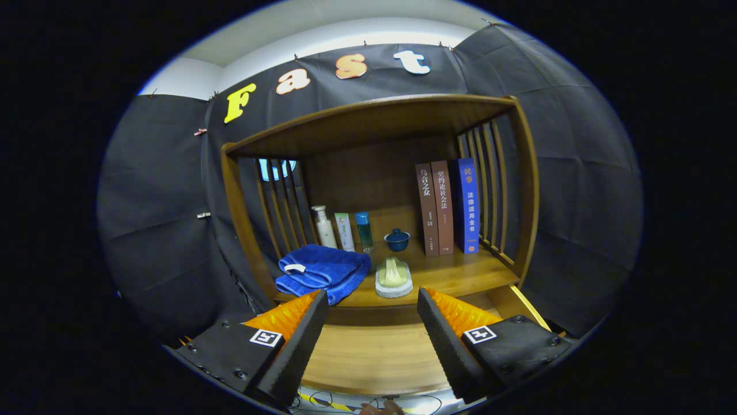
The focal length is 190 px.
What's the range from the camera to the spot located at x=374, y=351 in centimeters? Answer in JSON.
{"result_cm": 29.3}

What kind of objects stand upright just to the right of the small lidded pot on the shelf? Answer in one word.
Books

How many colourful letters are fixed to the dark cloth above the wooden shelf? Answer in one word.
Four

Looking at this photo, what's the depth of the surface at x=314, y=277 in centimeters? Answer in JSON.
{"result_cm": 36.7}

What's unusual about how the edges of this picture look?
The view is a curved fisheye circle that fades to black around the edges.

